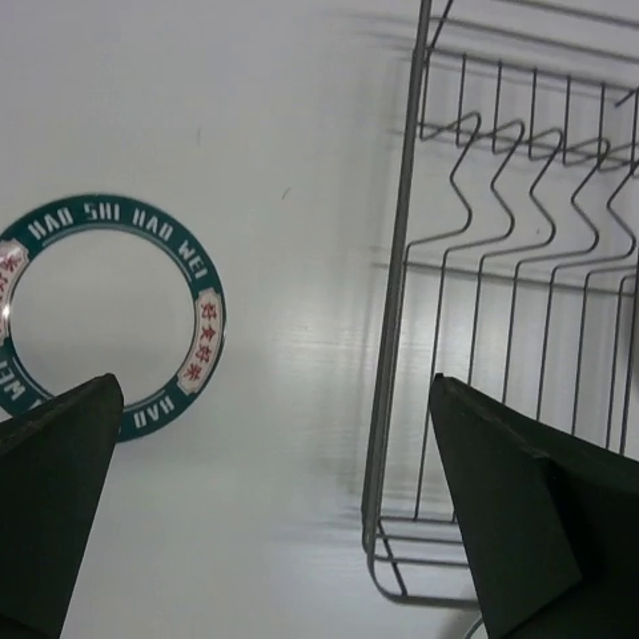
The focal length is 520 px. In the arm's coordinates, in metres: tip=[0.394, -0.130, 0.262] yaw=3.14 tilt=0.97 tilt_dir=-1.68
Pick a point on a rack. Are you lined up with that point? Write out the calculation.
Rack: pixel (559, 179)
Where the gripper would land, going straight down: (237, 374)
Offset right in the picture ≈ 0.269 m
Offset up in the picture ≈ 0.160 m
Picture right, in the arm's axes = (cos(yaw), sin(yaw)) = (cos(3.14), sin(3.14)) = (-1.000, 0.002)
Picture up, in the arm's axes = (-sin(yaw), cos(yaw)) = (-0.002, -1.000)
Move = offset right × picture right + offset up × picture up = 0.269 × (-1.000, 0.002) + 0.160 × (-0.002, -1.000) = (-0.269, -0.159) m
New position = tip + move = (0.394, -0.130) + (-0.269, -0.159) = (0.125, -0.289) m
Distance to move = √((-0.269)² + (-0.159)²) = 0.312 m
Lined up (within 0.02 m)? 0.312 ≥ 0.02, so no
